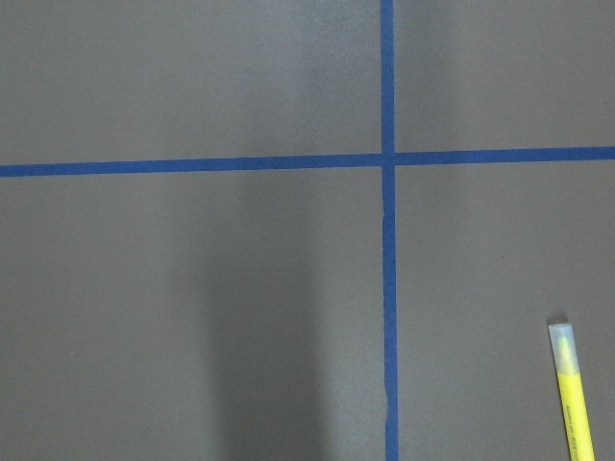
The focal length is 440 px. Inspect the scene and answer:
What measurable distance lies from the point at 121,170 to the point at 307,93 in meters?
0.168

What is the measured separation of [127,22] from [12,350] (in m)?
0.298

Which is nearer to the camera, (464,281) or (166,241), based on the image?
(464,281)

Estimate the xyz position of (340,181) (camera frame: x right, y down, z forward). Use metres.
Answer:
(0.026, -0.038, 0.357)

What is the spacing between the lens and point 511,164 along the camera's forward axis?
0.344m

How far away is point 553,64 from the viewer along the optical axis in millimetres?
342

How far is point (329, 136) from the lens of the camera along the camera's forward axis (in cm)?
35.8

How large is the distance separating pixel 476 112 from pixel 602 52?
0.105 meters

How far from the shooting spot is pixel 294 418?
359 millimetres

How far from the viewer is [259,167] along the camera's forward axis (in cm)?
36.3

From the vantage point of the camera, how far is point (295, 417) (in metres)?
0.359

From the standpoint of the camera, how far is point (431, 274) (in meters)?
0.350

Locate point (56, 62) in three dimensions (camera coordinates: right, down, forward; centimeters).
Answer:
(-21.6, -14.3, 37.9)

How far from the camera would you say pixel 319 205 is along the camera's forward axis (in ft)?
1.175

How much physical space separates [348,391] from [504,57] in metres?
0.291

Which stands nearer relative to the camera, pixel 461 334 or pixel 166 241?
pixel 461 334

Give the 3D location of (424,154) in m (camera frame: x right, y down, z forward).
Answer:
(0.092, -0.059, 0.351)

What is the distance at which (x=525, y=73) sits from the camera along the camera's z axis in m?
0.344

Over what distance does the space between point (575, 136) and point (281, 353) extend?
286 millimetres

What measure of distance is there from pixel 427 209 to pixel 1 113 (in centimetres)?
37.2
